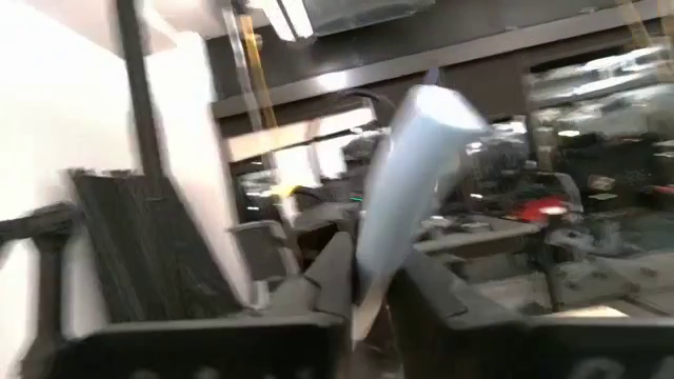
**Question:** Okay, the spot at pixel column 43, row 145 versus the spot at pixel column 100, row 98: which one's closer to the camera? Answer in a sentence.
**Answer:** Between the spot at pixel column 43, row 145 and the spot at pixel column 100, row 98, the lens is nearest to the spot at pixel column 43, row 145.

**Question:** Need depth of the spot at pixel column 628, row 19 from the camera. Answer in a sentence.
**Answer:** The depth at the spot at pixel column 628, row 19 is 3.14 meters.

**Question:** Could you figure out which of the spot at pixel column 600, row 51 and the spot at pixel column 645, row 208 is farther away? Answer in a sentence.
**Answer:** Between the spot at pixel column 645, row 208 and the spot at pixel column 600, row 51, the one that lies farther from the camera is the spot at pixel column 600, row 51.

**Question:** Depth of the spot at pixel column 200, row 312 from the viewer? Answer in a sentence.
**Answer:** From the viewpoint of this photo, the spot at pixel column 200, row 312 is 0.55 meters away.

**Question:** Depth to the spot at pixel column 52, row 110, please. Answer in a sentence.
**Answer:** Along the camera's viewing axis, the spot at pixel column 52, row 110 is 2.29 meters out.

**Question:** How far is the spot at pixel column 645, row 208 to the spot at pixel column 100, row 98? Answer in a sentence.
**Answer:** The spot at pixel column 100, row 98 lies at a distance from the spot at pixel column 645, row 208 of about 3.81 meters.

